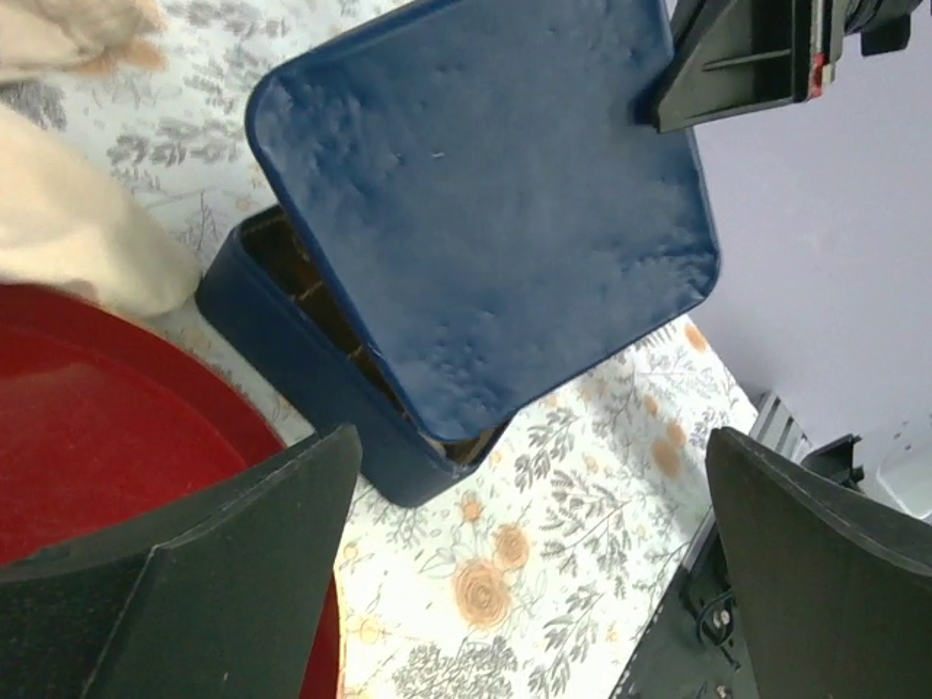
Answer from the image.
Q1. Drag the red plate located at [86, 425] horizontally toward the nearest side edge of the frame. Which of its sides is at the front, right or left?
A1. Left

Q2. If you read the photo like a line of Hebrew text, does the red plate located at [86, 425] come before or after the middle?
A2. After

